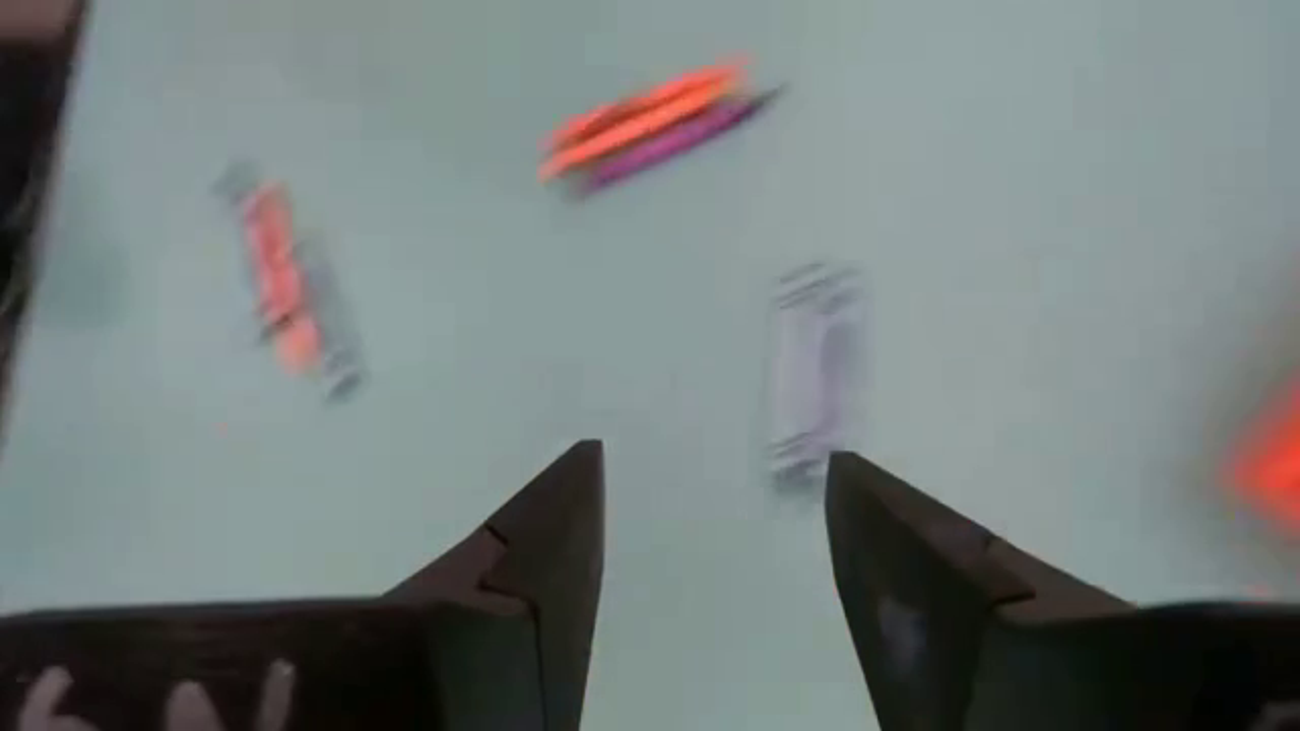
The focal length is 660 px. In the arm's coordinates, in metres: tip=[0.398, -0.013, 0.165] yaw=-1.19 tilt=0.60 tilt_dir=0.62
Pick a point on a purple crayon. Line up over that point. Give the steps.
Purple crayon: at (728, 112)
Spot straight below the gripper: (748, 504)
Error right in the image ≈ -0.004 m
Error up in the image ≈ 0.167 m
Image right, in the arm's axes = (cos(yaw), sin(yaw)) = (cos(-1.19), sin(-1.19)) = (0.372, -0.928)
Image up, in the arm's axes = (-sin(yaw), cos(yaw)) = (0.928, 0.372)
Move = error right × image right + error up × image up = -0.004 × (0.372, -0.928) + 0.167 × (0.928, 0.372) = (0.153, 0.066) m
Target = tip + move = (0.398, -0.013) + (0.153, 0.066) = (0.551, 0.053) m
Length of the move = √(0.153² + 0.066²) = 0.167 m
Lined up before the move (within 0.02 m)? 0.167 ≥ 0.02, so no
